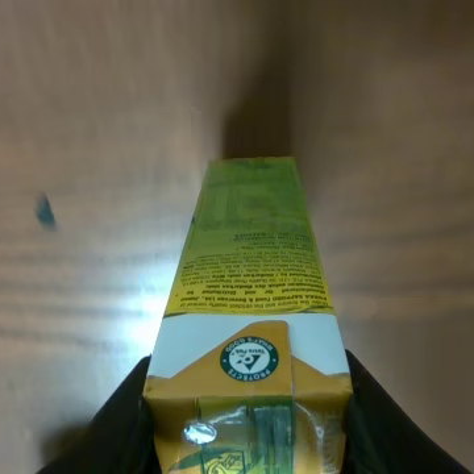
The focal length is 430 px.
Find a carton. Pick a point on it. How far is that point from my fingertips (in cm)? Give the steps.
Where the fingertips would meet: pixel (238, 392), depth ≈ 9.5 cm
Carton: pixel (248, 387), depth ≈ 7.3 cm
Forward = object depth − fingertip depth = 7.3 − 9.5 = -2.2 cm
Right of the fingertips ≈ 0.2 cm
Down from the fingertips ≈ -0.9 cm
Total distance = √(forward² + right² + down²) = √((-2.2)² + 0.2² + (-0.9)²) = 2.4 cm
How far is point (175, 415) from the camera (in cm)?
7.3
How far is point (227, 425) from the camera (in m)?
0.07
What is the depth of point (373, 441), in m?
0.06
